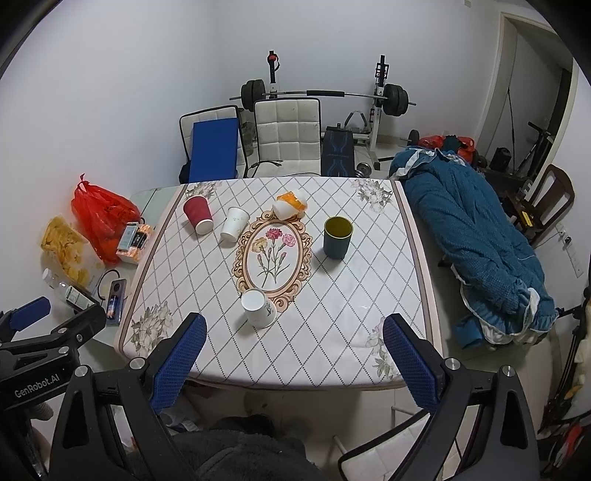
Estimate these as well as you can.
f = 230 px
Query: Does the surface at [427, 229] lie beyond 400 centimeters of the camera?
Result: No
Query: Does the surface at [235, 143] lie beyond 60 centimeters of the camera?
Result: Yes
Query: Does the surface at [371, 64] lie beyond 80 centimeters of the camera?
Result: Yes
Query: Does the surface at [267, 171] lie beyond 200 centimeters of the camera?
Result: No
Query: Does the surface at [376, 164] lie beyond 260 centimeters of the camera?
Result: No
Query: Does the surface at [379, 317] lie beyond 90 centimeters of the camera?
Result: No
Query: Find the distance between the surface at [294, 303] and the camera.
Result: Somewhere near 55 centimeters.
